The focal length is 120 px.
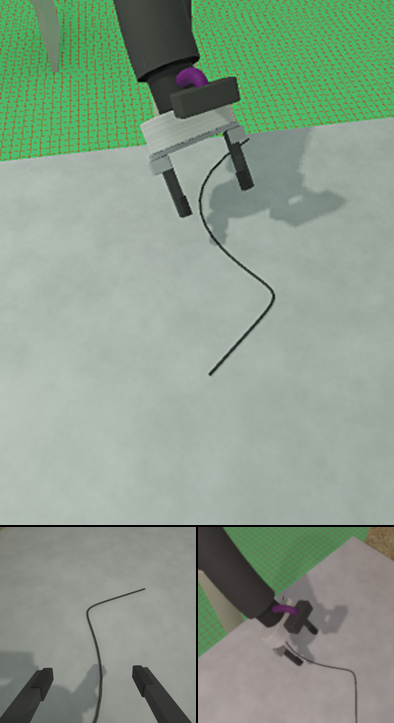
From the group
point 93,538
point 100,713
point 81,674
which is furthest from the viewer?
point 93,538

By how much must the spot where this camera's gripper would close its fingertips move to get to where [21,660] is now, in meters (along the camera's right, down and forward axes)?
(-0.107, 0.009, 0.063)

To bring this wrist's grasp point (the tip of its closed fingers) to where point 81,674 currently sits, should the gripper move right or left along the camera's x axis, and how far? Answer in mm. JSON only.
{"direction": "left", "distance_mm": 19}

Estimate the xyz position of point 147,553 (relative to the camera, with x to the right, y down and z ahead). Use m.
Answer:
(0.126, -0.183, 0.302)

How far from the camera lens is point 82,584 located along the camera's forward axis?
0.813ft

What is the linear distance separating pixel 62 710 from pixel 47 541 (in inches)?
16.01

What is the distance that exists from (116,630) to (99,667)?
0.215 feet

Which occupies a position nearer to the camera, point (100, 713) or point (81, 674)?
point (100, 713)

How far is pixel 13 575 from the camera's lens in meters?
0.265

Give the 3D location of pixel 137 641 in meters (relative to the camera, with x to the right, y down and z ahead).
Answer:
(0.062, 0.026, 0.183)

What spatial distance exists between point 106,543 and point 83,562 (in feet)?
0.337

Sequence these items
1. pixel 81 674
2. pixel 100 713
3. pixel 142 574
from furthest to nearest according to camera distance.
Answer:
pixel 142 574
pixel 81 674
pixel 100 713

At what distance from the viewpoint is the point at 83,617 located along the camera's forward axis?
0.678 ft

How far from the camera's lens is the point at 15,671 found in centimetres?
16.4

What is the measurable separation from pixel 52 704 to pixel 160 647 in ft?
0.548

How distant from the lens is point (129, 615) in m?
0.208

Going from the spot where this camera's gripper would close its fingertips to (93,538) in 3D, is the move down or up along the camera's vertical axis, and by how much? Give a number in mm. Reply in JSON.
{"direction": "up", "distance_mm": 291}

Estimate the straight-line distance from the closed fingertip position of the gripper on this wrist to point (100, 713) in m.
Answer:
0.069

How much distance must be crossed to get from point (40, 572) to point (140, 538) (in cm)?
29.1

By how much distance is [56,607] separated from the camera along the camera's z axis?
0.218m

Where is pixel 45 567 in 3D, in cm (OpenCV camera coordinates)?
(-12.4, -13.6, 27.9)

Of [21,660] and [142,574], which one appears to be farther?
[142,574]

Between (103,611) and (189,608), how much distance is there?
156mm

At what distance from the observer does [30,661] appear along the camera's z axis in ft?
0.559

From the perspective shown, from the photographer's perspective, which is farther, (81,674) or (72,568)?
(72,568)

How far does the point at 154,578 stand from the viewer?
25.5 centimetres

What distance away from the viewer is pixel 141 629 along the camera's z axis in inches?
7.64
